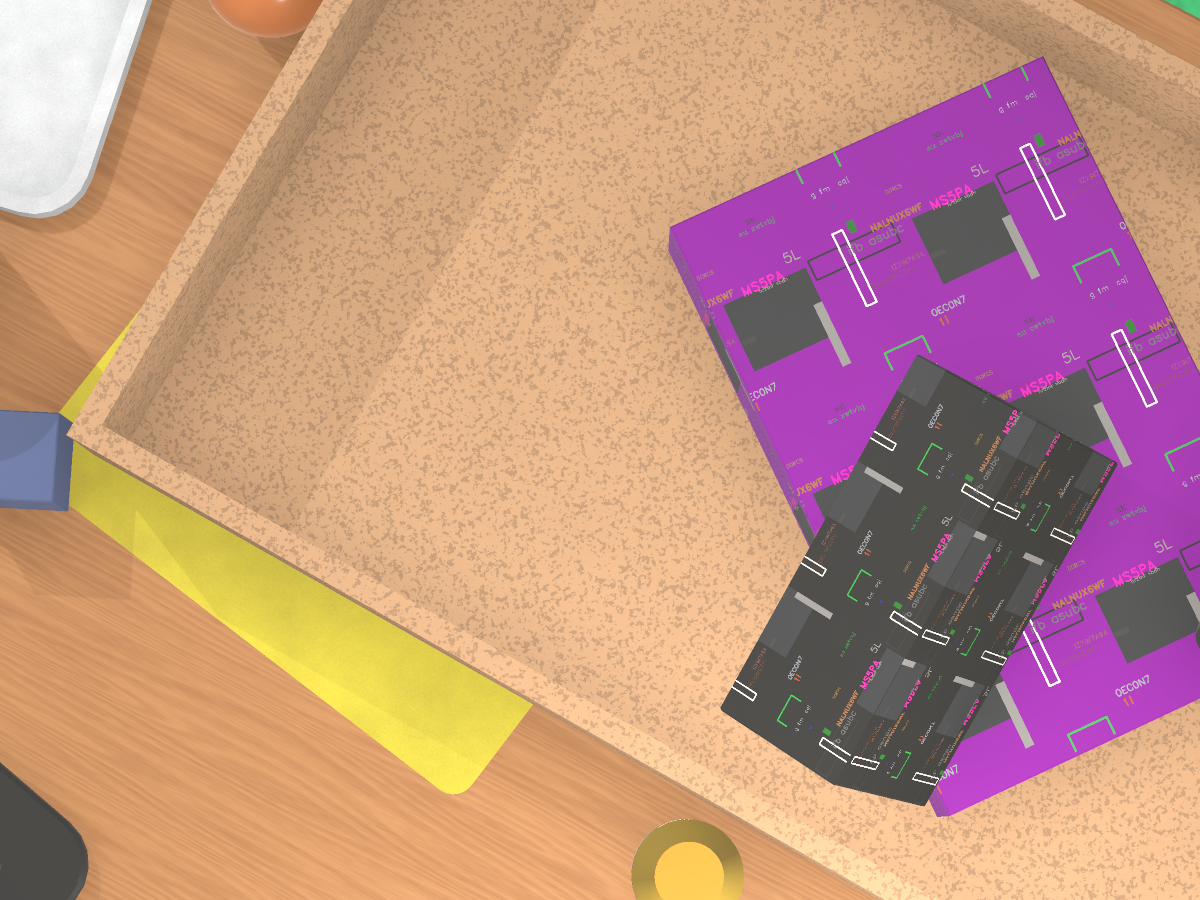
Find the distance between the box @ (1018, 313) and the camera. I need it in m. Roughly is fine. ~1.4 m
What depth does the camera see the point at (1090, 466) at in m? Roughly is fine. ~1.4 m
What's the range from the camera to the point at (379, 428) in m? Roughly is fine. ~1.5 m
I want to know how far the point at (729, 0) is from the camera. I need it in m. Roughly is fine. ~1.5 m
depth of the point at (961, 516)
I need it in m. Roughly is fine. ~1.3 m
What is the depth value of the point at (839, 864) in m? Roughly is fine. ~1.4 m
